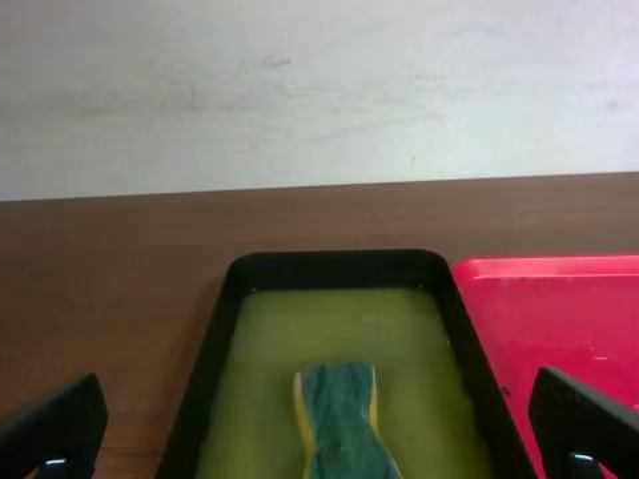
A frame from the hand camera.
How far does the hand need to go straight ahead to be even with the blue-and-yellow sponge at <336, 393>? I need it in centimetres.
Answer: roughly 12.8 cm
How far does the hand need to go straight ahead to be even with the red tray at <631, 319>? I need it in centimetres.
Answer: roughly 21.8 cm
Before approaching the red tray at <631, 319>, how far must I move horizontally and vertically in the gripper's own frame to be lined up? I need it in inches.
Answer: right by 10.1 in, down by 5.6 in
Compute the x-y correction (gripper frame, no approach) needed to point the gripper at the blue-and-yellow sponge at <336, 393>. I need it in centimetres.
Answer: right by 1.0 cm, down by 13.1 cm
